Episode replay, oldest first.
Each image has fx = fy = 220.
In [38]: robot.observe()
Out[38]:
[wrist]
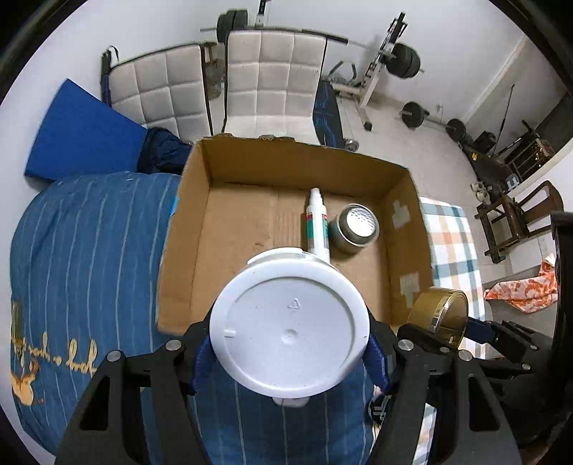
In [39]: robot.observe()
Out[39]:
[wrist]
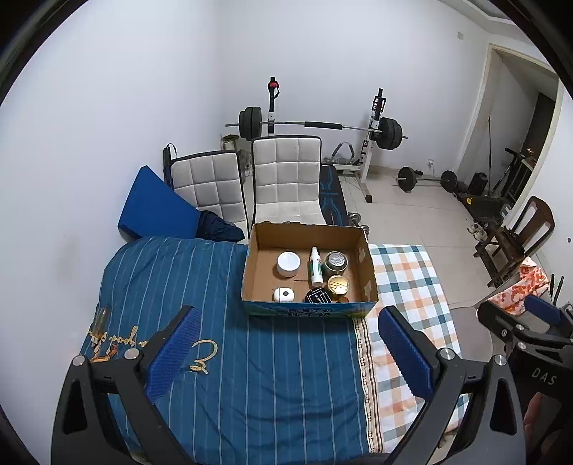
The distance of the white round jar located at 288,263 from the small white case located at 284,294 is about 3.7 inches.
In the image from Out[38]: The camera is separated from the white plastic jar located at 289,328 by 3.4 inches.
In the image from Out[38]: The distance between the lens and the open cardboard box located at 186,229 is 10.8 inches.
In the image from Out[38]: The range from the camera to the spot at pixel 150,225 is 12.9 inches.
